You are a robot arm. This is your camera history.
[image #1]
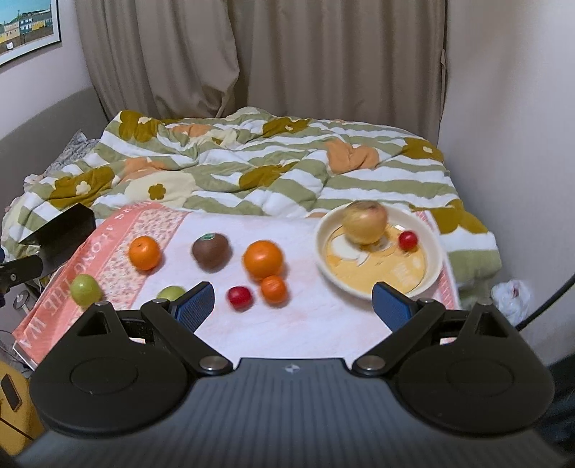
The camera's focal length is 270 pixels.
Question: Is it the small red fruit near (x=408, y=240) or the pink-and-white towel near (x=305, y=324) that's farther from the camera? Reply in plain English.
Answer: Between the small red fruit near (x=408, y=240) and the pink-and-white towel near (x=305, y=324), the one lying at greater depth is the small red fruit.

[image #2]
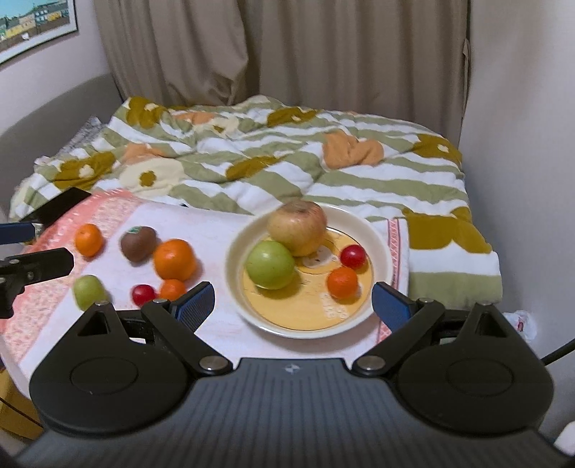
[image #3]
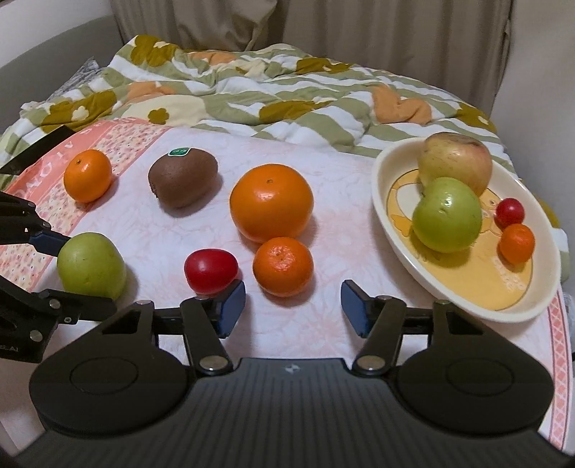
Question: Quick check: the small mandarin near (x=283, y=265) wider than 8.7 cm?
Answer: no

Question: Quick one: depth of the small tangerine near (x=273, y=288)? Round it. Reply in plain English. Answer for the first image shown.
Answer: The small tangerine near (x=273, y=288) sits 34 cm from the camera.

